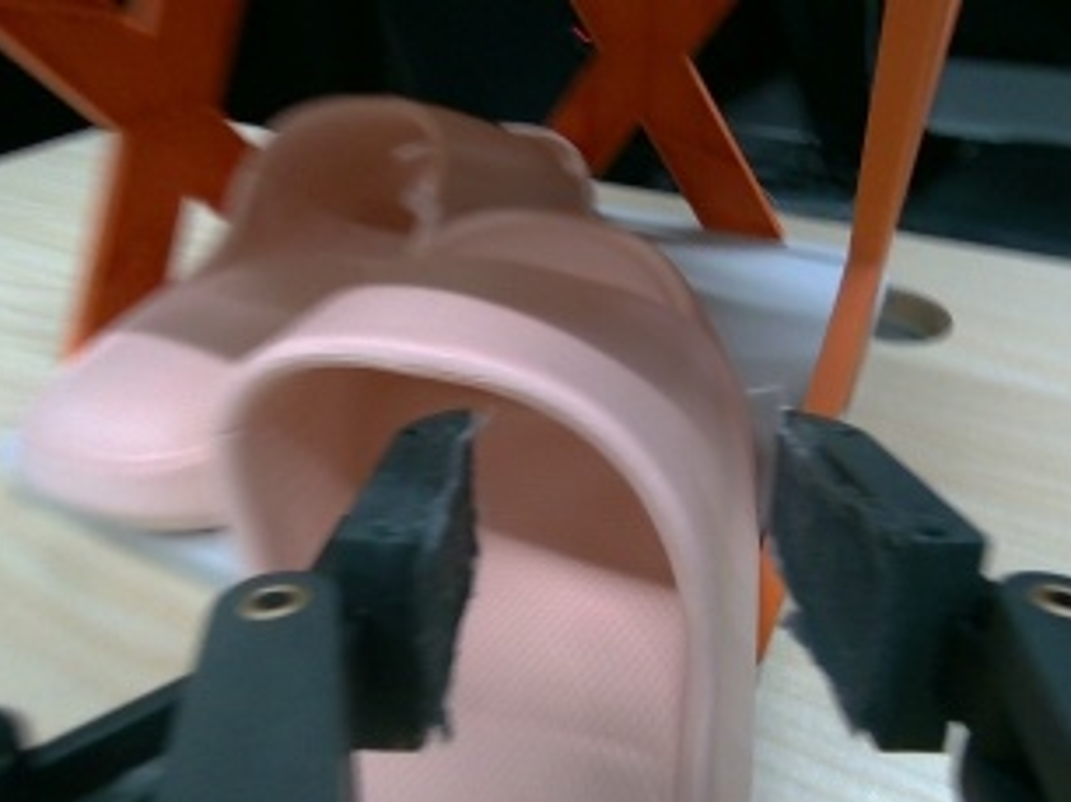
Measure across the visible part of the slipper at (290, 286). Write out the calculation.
Real span ≈ 18.1 cm
Edge pixels: (43, 495), (485, 123)
Span in the image = √((485 - 43)² + (495 - 123)²) = 578 px
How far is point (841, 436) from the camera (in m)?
0.093
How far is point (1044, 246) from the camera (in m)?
0.809
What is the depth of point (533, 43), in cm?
145.7
